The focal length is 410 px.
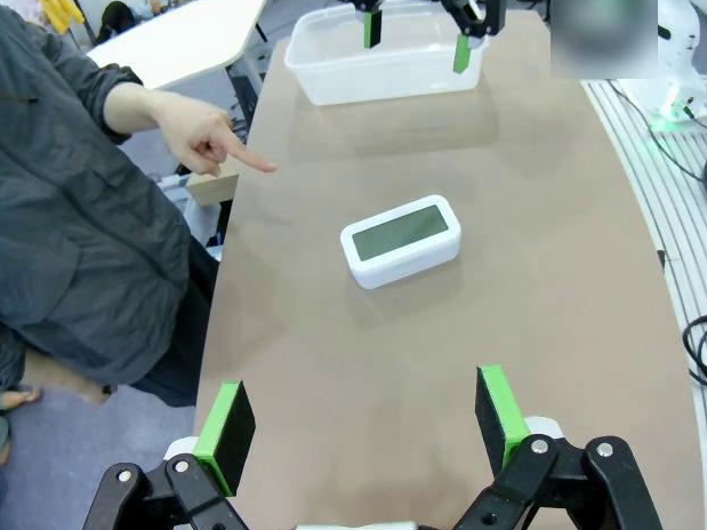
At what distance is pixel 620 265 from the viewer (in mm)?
444

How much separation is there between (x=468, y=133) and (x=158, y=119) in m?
0.444

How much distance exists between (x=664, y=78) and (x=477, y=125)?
0.479 meters

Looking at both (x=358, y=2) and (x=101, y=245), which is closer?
(x=358, y=2)

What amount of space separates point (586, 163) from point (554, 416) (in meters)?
0.361

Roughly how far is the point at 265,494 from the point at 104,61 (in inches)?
57.51

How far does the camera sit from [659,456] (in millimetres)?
327

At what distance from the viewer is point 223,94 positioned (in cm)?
249.5

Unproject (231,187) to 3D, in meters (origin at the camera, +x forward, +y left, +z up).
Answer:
(1.687, 0.517, 0.326)

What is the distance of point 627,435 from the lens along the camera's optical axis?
0.350 meters

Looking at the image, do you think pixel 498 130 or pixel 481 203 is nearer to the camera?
pixel 481 203

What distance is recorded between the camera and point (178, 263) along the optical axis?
2.120 feet

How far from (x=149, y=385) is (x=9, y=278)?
34.9cm

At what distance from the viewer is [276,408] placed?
0.455m

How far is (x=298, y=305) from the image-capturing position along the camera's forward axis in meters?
0.514

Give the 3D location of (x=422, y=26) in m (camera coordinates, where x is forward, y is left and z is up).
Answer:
(0.704, -0.131, 0.460)

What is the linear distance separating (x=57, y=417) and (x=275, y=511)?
185.9cm

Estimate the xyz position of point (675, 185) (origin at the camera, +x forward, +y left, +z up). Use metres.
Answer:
(0.617, -0.618, 0.154)

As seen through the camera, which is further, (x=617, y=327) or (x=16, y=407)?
(x=16, y=407)

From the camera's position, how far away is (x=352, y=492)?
0.391 meters

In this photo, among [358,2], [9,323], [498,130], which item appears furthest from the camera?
[498,130]

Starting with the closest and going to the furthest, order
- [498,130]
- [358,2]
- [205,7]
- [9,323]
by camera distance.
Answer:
1. [358,2]
2. [9,323]
3. [498,130]
4. [205,7]

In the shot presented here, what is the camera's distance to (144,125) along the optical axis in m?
0.504
